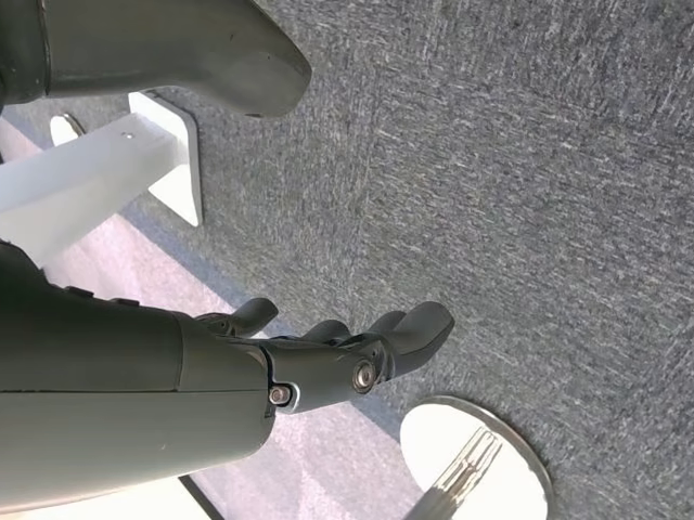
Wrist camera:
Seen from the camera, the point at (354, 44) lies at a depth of 0.72 m.
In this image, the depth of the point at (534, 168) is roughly 0.62 m.
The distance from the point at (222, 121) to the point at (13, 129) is 2.01 m.
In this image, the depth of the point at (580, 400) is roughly 0.71 m.
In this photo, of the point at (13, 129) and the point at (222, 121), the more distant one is the point at (13, 129).
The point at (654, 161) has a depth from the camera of 0.52 m.
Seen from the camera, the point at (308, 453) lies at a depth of 1.44 m.
